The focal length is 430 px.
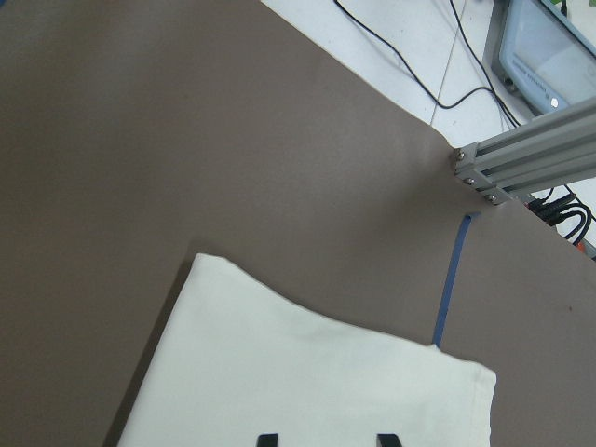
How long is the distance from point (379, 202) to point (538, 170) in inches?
5.63

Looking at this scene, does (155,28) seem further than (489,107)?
No

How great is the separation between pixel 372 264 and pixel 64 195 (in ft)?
0.758

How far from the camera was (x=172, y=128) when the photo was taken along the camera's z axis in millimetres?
298

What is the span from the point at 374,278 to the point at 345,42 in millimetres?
322

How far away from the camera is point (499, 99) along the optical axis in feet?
2.203

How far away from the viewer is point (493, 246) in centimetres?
44.2

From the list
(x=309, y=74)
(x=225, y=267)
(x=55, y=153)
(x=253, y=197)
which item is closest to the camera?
(x=55, y=153)

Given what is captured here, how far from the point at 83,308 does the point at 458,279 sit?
318mm

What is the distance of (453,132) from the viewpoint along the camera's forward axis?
606 millimetres

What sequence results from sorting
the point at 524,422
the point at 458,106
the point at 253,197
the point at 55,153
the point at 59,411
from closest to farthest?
the point at 59,411, the point at 55,153, the point at 253,197, the point at 524,422, the point at 458,106

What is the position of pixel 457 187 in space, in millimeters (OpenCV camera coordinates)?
(157, -38, 427)

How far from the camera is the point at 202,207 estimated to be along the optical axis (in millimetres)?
298

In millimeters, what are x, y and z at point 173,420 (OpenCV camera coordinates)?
(-76, 118, 263)

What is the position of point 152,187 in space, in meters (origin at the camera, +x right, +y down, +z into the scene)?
(-0.096, -0.025, 0.284)

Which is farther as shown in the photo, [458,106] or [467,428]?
[458,106]

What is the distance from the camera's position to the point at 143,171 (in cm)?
28.3

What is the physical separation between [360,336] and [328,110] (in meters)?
0.189

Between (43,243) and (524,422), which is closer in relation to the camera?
(43,243)

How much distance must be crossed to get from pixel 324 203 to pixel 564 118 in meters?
0.199

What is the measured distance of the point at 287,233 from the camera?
32.7 cm

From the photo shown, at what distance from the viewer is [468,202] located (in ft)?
1.418

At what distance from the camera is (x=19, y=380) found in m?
0.230
